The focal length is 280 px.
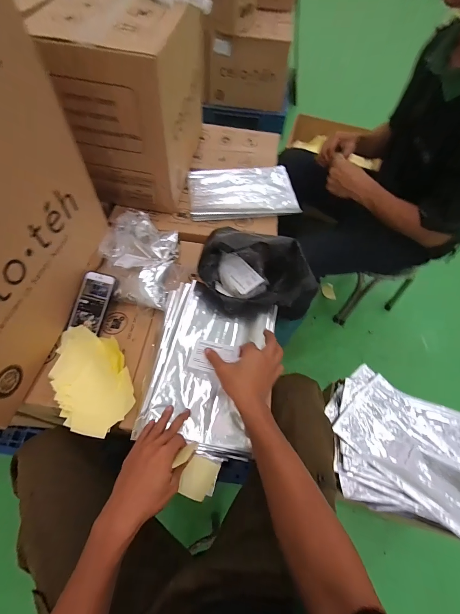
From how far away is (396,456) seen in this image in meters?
0.637

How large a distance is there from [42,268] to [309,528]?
1.798ft

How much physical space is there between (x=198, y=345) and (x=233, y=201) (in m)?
0.466

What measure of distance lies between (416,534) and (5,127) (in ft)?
3.785

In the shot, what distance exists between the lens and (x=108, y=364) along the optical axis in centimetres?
50.8

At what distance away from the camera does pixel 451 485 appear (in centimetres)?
60.6

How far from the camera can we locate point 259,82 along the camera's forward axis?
1.658m

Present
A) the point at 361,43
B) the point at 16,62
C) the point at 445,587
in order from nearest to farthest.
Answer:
the point at 16,62 → the point at 445,587 → the point at 361,43

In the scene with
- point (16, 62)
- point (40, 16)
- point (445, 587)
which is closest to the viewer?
point (16, 62)

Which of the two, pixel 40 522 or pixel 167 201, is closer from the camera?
pixel 40 522

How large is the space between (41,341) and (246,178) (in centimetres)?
67.4

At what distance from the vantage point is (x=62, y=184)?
0.480 m

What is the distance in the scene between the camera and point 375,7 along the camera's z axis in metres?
1.603

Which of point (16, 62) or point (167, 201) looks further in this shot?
point (167, 201)

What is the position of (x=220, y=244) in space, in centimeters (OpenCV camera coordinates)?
(-1.8, -11.8, 52.8)

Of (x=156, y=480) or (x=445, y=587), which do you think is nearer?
(x=156, y=480)

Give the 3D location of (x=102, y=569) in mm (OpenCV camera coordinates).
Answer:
(-138, 284, 300)

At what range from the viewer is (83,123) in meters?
0.543

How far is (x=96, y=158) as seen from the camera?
2.010 ft

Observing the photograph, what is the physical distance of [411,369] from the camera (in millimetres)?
1132

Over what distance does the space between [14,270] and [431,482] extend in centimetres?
90.2

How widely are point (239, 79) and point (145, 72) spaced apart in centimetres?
146.4

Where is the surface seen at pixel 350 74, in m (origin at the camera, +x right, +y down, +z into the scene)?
(0.802, -1.541, 1.837)
